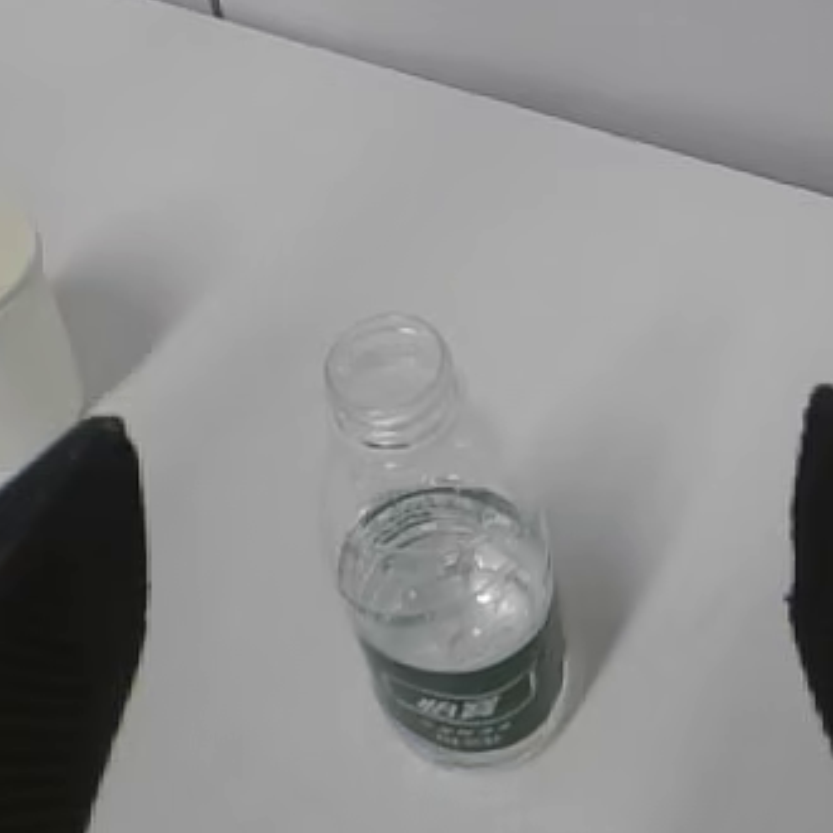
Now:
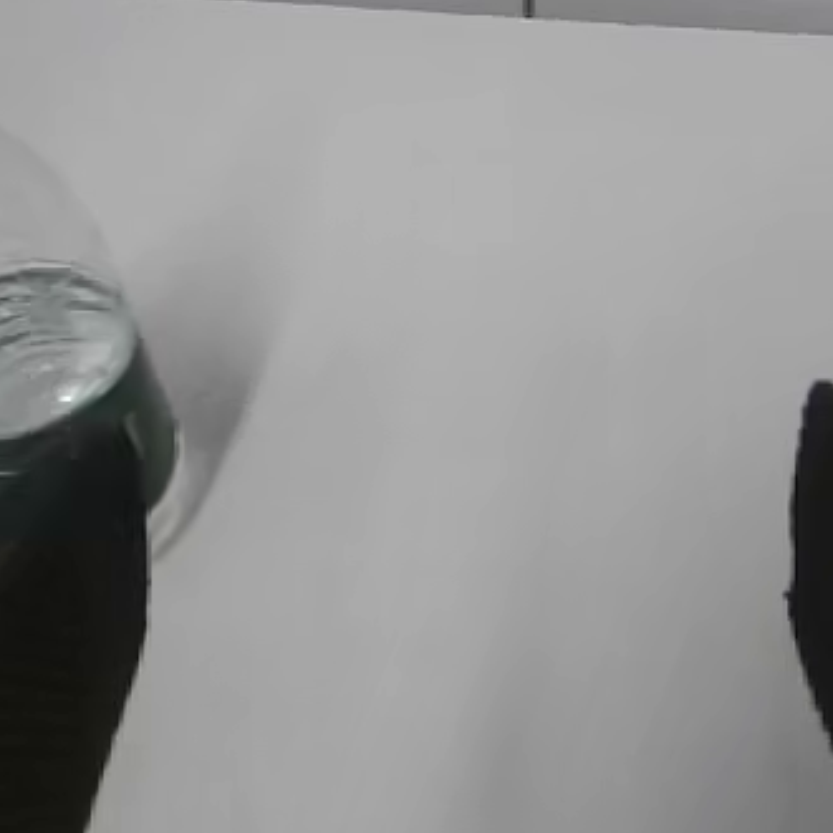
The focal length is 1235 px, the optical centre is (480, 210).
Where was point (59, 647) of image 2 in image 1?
on the gripper
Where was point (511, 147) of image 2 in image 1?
out of view
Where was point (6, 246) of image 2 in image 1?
[464, 523]
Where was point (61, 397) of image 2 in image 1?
[484, 642]
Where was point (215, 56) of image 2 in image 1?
[645, 212]
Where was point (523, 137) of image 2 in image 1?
out of view
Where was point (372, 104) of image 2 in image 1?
[792, 302]
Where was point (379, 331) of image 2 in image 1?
[764, 573]
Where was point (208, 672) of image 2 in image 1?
out of view
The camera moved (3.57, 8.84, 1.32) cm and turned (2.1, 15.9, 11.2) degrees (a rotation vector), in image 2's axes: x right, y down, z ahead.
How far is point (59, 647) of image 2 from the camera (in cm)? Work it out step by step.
Same point in image 1: it moves with the camera, so can't triangulate
Depth ≈ 9.8 cm
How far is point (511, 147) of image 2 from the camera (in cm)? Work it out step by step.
Same point in image 1: out of view, so can't triangulate
Depth ≈ 48.4 cm
